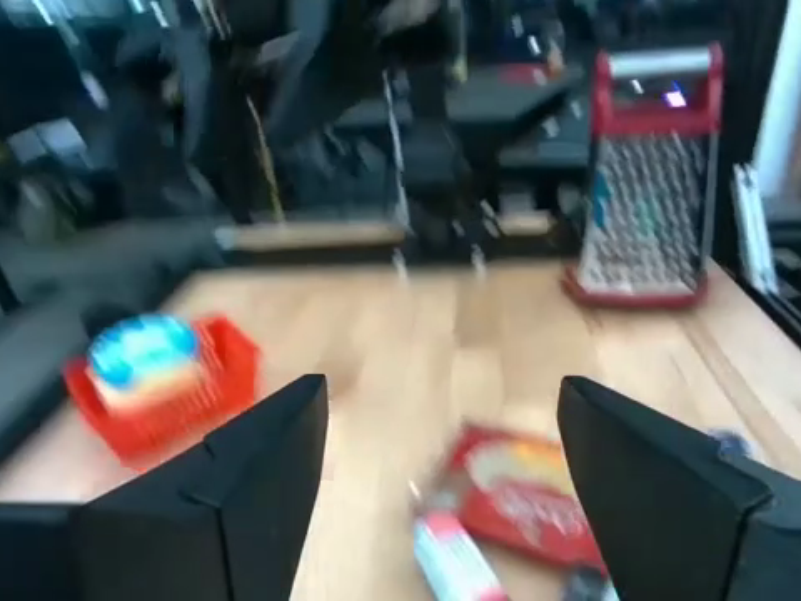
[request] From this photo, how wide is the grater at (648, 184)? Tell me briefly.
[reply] Around 12.7 centimeters, I'd say.
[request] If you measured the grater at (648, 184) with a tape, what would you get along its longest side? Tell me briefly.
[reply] Best guess, 25.7 centimeters.
